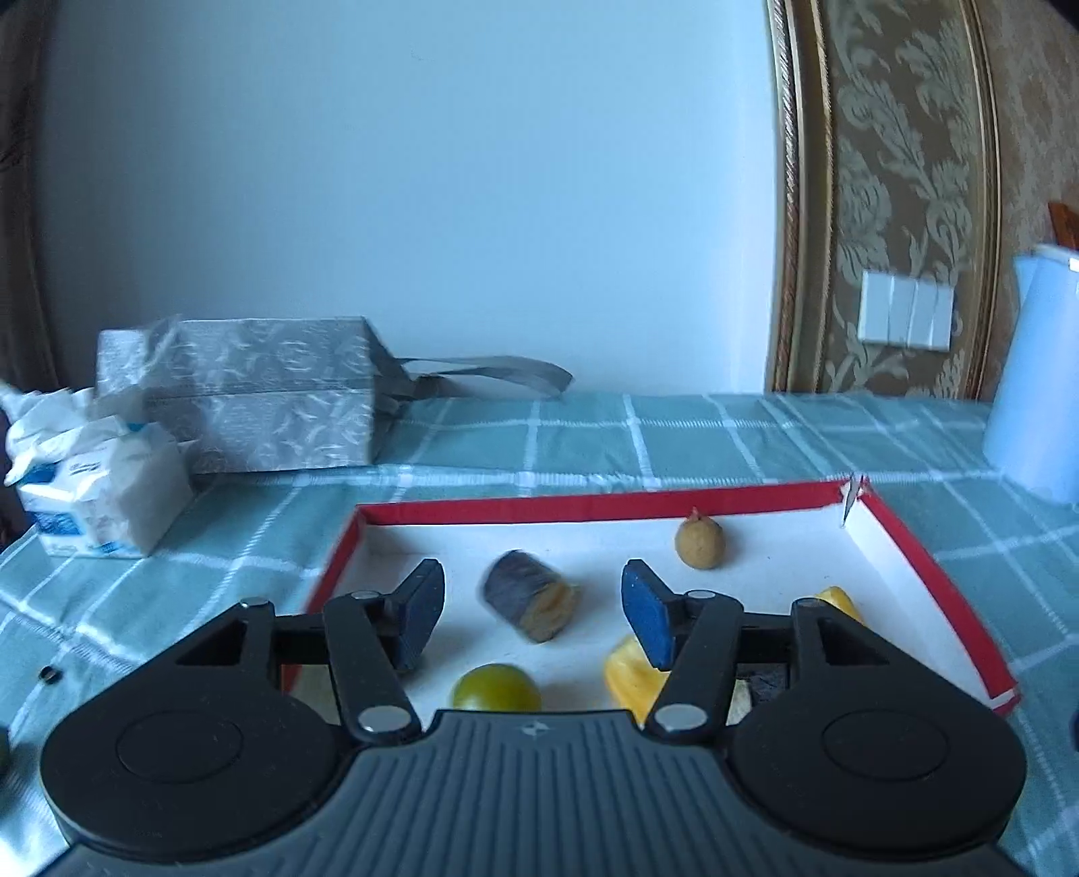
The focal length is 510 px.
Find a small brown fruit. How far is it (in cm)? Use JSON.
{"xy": [698, 540], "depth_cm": 26.3}
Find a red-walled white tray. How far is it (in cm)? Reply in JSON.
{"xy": [792, 546], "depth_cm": 27.7}
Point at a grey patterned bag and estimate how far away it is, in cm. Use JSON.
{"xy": [268, 394], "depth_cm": 36.9}
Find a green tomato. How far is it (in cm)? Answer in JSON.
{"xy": [492, 686], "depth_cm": 16.5}
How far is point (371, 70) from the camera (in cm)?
49.6
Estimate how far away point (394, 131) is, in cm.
53.6
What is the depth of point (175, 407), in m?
0.354
